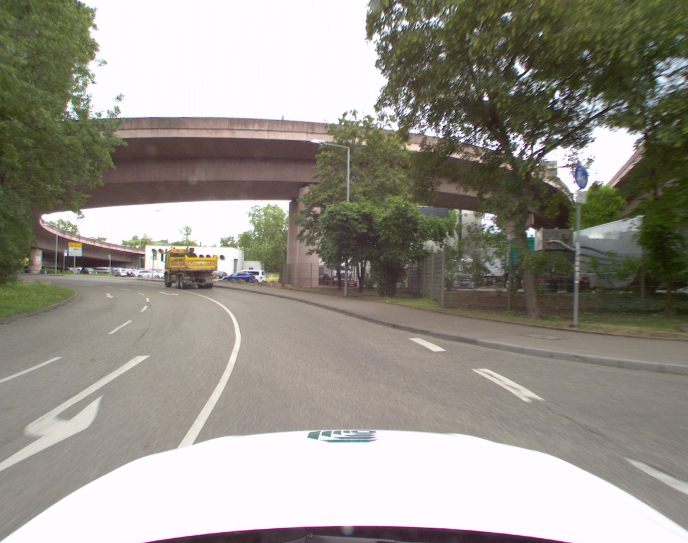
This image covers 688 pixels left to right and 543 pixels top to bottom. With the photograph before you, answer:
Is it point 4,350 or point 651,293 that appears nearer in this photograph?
point 4,350

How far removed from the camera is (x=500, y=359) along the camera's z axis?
7183mm

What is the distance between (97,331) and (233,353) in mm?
5652

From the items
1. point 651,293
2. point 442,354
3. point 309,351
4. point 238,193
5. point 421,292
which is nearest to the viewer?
point 442,354

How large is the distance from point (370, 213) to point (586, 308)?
10.1 metres

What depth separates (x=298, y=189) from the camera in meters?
39.2

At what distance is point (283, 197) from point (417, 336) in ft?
112

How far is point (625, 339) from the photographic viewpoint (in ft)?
28.0

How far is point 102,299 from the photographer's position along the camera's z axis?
24.3m

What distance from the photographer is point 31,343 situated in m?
9.37

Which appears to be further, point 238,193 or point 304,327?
point 238,193

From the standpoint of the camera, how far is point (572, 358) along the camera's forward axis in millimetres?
7111

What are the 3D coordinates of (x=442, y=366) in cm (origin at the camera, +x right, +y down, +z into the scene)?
(156, 149, 672)

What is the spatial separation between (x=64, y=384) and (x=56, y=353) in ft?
9.73

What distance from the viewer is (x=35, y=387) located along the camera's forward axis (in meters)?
5.81

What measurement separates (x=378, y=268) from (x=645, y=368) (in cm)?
1744

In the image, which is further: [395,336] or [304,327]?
[304,327]

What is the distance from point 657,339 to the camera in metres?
8.55

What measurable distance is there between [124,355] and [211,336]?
237 centimetres

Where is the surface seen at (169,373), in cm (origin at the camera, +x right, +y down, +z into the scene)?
(-275, 158, 655)

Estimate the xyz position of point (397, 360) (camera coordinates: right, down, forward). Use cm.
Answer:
(91, 149, 718)

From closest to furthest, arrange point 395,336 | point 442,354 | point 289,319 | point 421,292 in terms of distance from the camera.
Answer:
point 442,354, point 395,336, point 289,319, point 421,292

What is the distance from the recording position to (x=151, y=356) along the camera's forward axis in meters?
7.90
